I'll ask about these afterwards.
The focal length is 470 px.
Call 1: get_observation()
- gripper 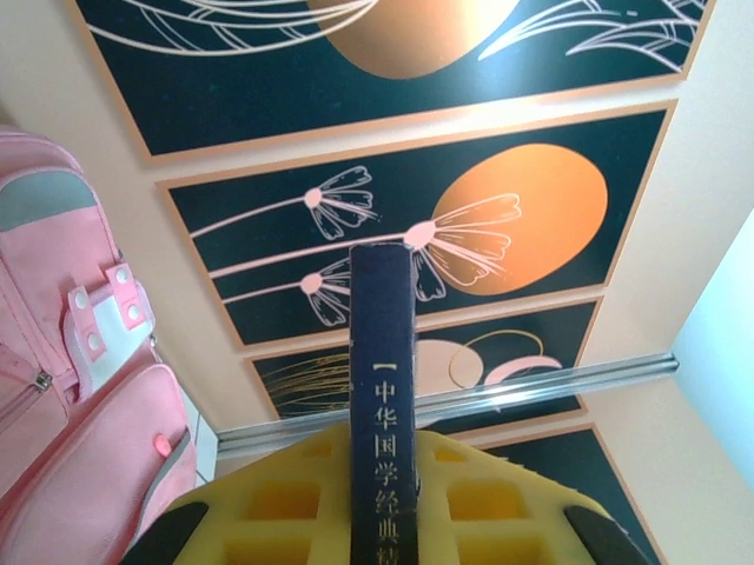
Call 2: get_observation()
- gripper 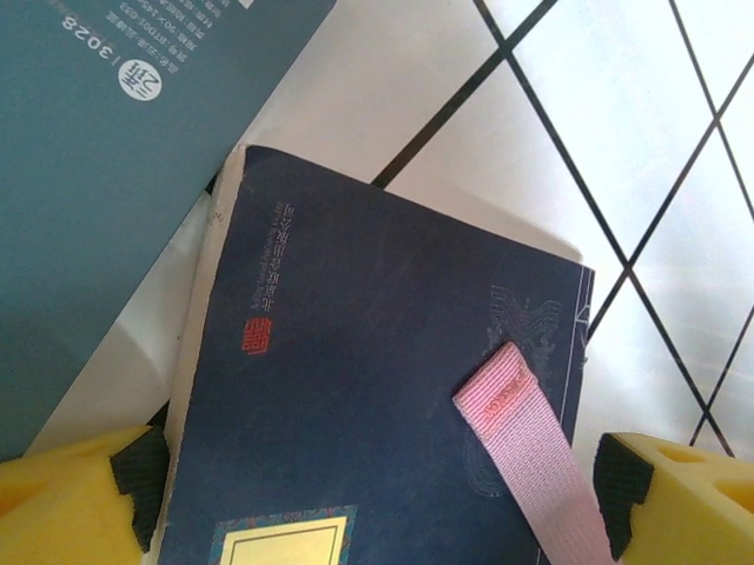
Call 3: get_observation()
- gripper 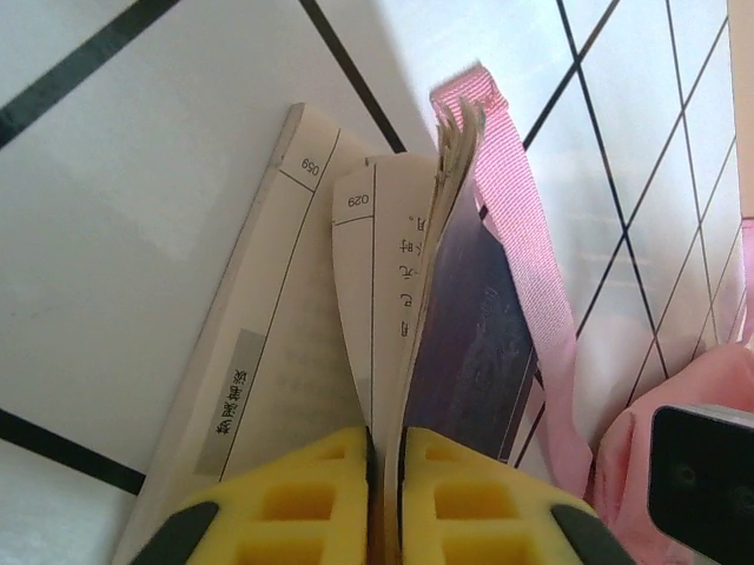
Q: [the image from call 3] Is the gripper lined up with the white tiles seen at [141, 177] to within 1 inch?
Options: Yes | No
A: No
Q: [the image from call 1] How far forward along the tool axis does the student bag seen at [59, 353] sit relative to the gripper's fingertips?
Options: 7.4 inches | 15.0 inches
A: 7.4 inches
